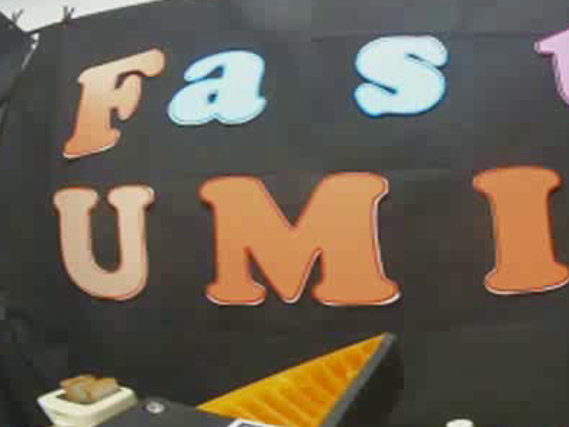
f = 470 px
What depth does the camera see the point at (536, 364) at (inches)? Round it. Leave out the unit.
27
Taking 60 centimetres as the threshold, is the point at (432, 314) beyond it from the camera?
Yes.
